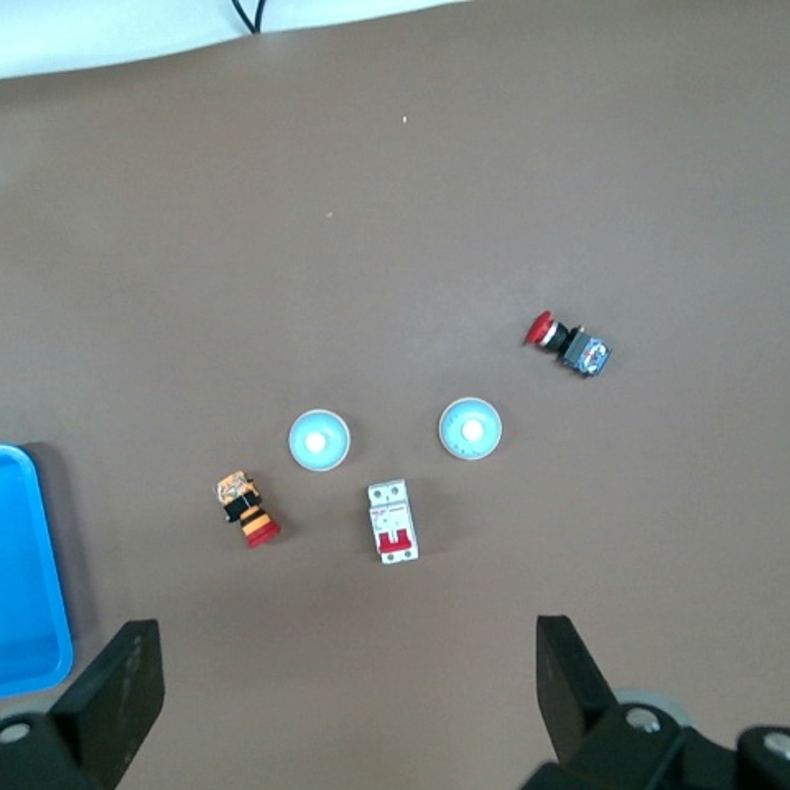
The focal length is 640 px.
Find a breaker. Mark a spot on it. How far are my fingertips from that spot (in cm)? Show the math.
Where the fingertips would meet: at (348, 629), depth ≈ 16.4 cm
Breaker: at (390, 520), depth ≈ 61.3 cm
Ahead = object depth - fingertip depth = 61.3 - 16.4 = 44.9 cm
Right of the fingertips ≈ 1.1 cm
Down from the fingertips ≈ 5.9 cm
Total distance = √(ahead² + right² + down²) = √(44.9² + 1.1² + 5.9²) = 45.3 cm
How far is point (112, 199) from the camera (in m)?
0.689
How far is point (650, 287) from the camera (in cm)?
65.8
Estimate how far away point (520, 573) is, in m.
0.668
